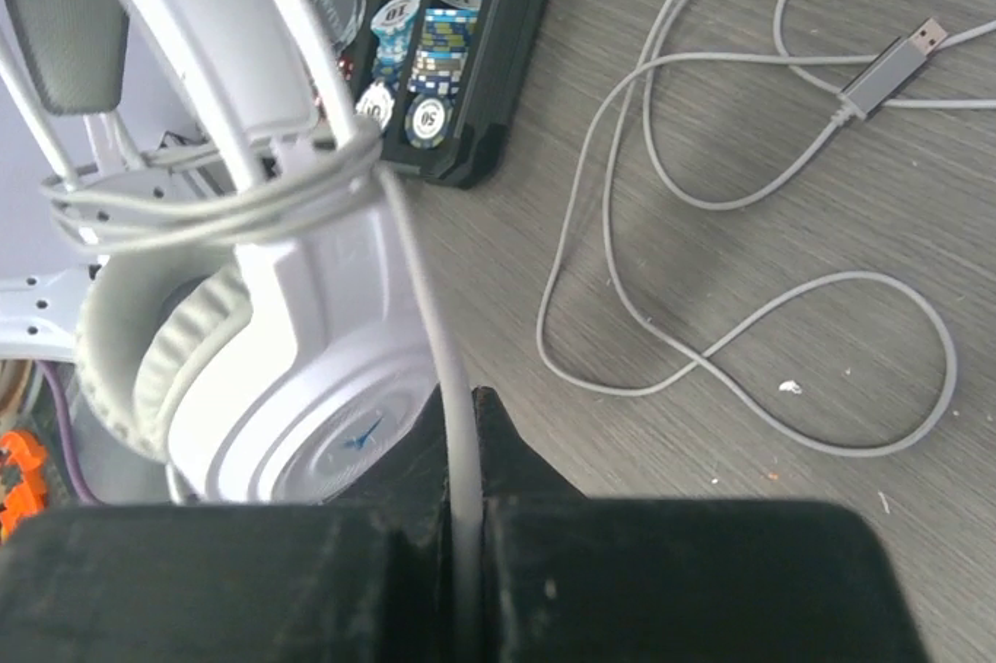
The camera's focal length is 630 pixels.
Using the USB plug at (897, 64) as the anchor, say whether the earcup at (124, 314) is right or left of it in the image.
left

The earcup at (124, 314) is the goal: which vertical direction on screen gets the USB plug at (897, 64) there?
down

